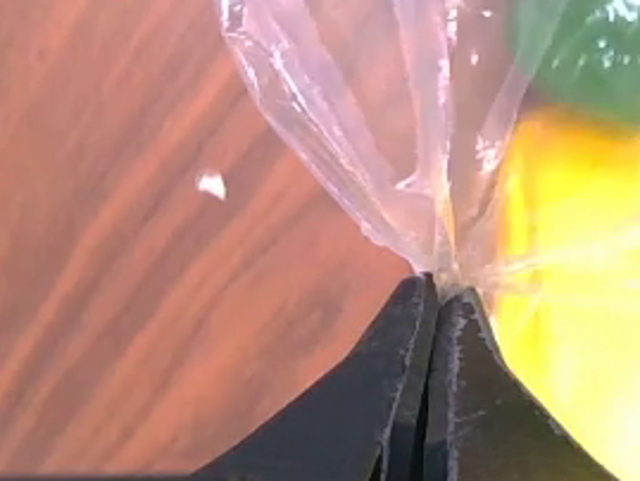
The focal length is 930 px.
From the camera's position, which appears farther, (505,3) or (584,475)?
(505,3)

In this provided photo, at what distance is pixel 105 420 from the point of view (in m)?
0.329

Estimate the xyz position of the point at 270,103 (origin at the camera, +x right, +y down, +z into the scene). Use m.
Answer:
(-0.013, -0.037, 0.253)

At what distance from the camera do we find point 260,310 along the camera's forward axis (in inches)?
11.46

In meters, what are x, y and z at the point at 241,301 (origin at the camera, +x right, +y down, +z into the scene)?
(-0.023, 0.018, 0.291)

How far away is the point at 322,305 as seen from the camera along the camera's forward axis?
286mm

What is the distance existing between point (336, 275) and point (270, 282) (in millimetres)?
21

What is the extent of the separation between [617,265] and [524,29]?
63 mm

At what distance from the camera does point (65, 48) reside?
26.0 cm

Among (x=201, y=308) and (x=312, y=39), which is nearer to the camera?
(x=312, y=39)

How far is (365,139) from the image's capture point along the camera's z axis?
9.69 inches

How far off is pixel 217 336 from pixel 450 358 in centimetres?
19.8

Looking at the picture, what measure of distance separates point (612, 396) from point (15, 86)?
0.593ft

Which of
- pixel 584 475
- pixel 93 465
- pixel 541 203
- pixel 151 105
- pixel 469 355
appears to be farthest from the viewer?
pixel 93 465

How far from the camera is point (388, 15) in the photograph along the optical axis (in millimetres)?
227

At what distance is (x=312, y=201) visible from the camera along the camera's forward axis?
0.267 m

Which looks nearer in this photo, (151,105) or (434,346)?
(434,346)

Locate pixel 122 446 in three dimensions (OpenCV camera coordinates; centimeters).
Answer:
(-6.4, 6.8, 33.3)

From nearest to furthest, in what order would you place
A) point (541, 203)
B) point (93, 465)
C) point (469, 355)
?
point (469, 355)
point (541, 203)
point (93, 465)

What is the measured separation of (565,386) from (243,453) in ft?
0.388

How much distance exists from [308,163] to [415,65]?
0.140 feet

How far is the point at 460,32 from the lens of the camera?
0.221m

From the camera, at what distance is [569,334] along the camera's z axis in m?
0.190
